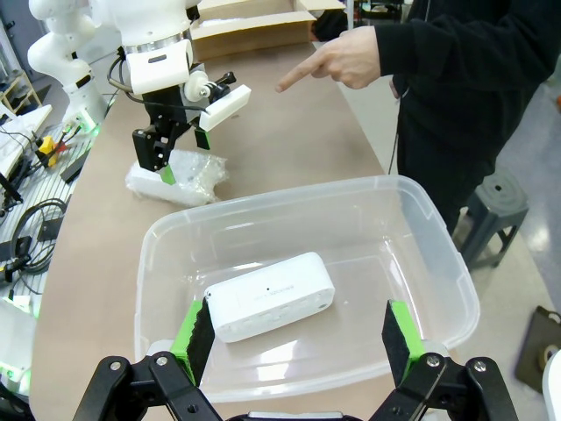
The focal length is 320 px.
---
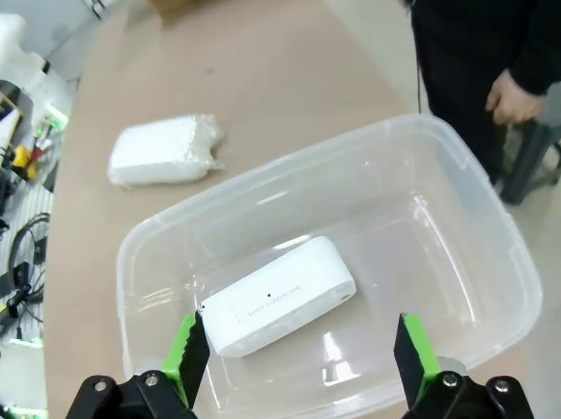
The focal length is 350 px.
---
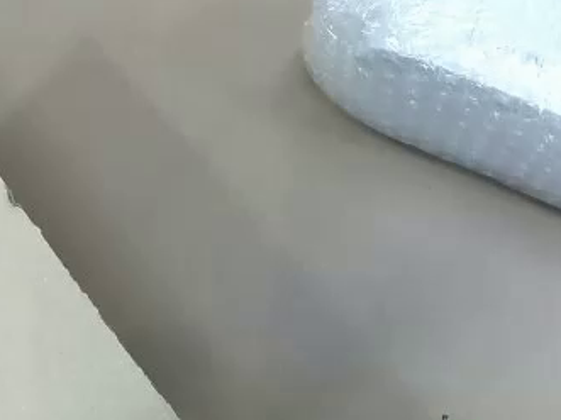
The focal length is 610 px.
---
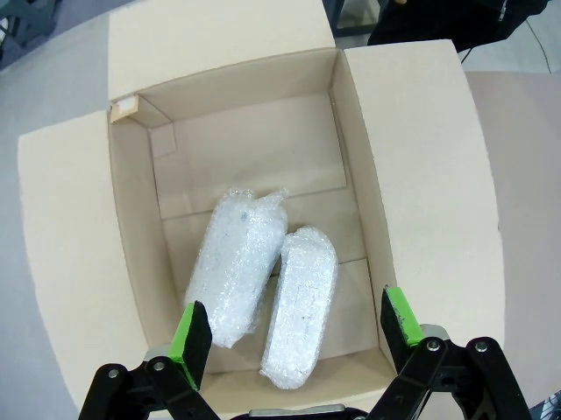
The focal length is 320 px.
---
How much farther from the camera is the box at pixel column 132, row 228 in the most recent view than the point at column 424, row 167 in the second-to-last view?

6.0 centimetres

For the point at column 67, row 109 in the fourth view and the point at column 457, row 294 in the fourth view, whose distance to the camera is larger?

The point at column 67, row 109 in the fourth view

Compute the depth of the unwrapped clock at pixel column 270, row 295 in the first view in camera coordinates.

31.5 centimetres

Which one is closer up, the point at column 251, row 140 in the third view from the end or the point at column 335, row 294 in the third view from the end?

The point at column 335, row 294 in the third view from the end

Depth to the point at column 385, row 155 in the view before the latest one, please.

25.7 centimetres

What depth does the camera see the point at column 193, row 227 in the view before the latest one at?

26.0 centimetres

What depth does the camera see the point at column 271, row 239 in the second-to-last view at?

25.5 centimetres

